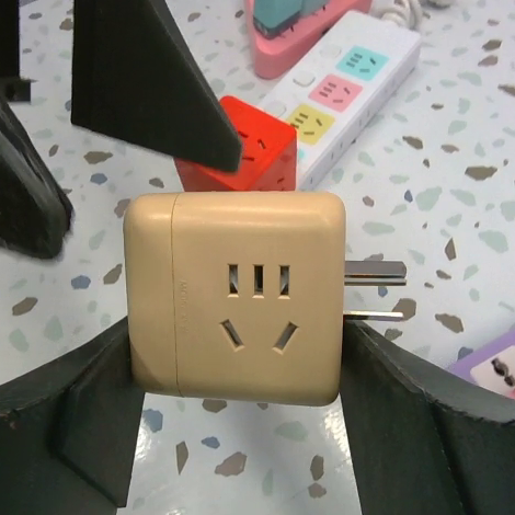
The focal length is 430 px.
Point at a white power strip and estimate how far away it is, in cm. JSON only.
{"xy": [343, 81], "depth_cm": 36.0}
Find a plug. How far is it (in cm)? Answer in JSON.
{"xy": [239, 274], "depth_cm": 10.7}
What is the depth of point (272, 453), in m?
0.266
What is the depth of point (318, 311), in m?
0.106
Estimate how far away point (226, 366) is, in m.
0.111
